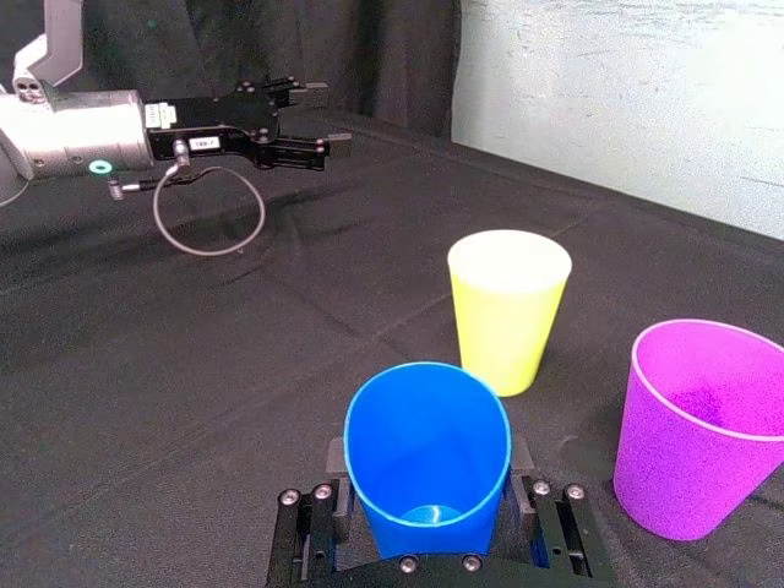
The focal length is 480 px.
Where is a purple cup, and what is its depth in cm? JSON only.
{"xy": [701, 444], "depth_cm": 16.5}
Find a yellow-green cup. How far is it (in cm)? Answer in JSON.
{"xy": [510, 275], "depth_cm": 26.3}
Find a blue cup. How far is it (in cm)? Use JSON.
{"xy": [425, 437], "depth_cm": 19.3}
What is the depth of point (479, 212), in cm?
49.0
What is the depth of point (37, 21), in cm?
61.1
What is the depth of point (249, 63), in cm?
78.9
